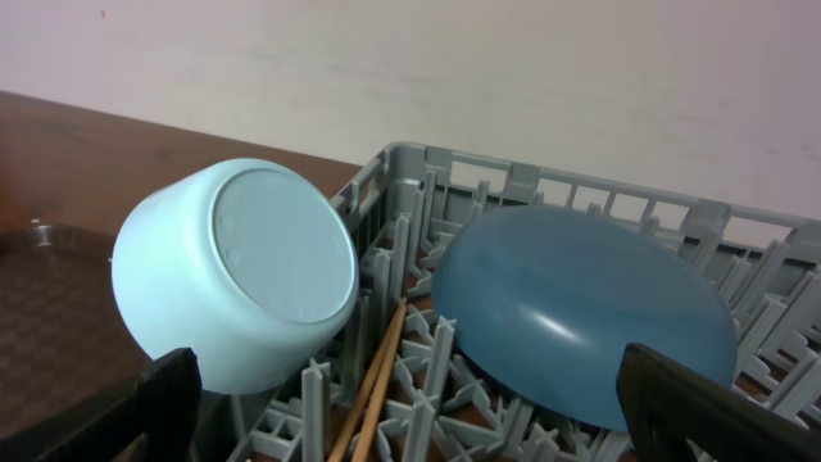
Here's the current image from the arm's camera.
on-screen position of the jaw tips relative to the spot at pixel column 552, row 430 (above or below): above
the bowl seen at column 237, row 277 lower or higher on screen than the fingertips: higher
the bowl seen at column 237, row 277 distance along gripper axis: 7 cm
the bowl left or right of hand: left
